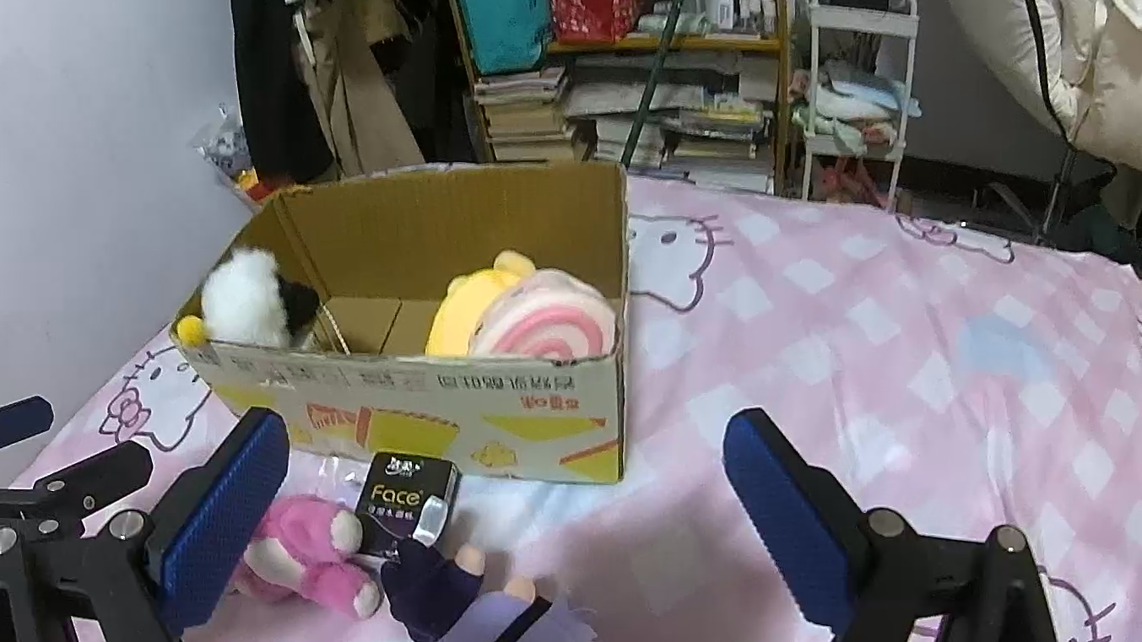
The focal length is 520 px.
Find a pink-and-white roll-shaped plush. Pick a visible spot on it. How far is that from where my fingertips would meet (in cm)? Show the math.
Where the fingertips would meet: pixel (510, 406), depth ≈ 12.9 cm
Pink-and-white roll-shaped plush: pixel (558, 317), depth ≈ 22.9 cm
Forward = object depth − fingertip depth = 22.9 − 12.9 = 10.0 cm
Right of the fingertips ≈ 2.2 cm
Down from the fingertips ≈ -1.2 cm
Distance = √(forward² + right² + down²) = √(10.0² + 2.2² + (-1.2)²) = 10.3 cm
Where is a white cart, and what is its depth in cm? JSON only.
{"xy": [825, 17], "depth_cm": 63.9}
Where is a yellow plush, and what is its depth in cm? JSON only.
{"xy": [459, 317], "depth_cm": 29.5}
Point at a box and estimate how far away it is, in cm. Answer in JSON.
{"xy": [380, 245], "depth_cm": 36.2}
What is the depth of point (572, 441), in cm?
23.1
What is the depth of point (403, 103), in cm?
116.5
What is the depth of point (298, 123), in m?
1.073
